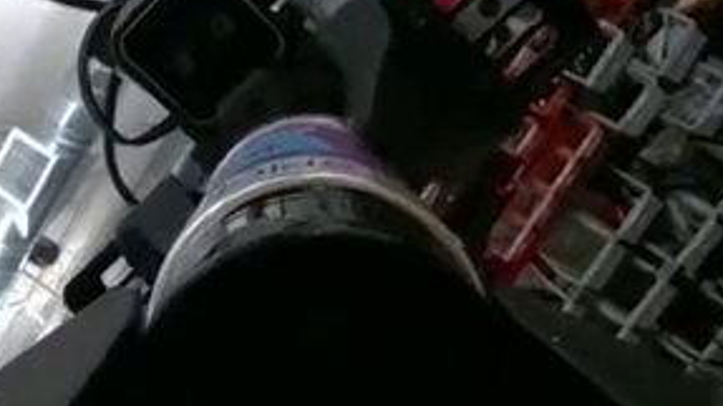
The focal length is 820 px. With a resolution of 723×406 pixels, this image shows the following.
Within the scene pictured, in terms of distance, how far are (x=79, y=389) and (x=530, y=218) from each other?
2254 mm

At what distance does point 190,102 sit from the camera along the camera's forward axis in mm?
265

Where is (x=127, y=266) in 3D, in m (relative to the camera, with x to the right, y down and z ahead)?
(-0.076, 0.020, 0.256)

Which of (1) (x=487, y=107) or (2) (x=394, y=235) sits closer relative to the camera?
(2) (x=394, y=235)

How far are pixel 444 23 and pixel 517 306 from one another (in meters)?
0.14

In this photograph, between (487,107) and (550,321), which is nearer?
(550,321)

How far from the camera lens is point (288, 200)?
0.10m

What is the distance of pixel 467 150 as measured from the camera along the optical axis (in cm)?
23.0

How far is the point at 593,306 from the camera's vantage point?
2.23m

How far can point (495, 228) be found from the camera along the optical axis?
2.36 meters

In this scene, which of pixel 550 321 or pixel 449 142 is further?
pixel 449 142

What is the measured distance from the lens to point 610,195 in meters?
2.24

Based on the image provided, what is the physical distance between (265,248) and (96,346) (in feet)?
0.07

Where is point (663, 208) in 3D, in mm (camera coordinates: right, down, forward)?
(744, 11, 2190)

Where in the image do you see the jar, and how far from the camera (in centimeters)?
(318, 329), 8.6 centimeters

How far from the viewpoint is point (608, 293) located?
2.24 metres

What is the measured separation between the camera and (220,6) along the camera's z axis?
10.12 inches

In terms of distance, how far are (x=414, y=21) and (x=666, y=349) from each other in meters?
2.17
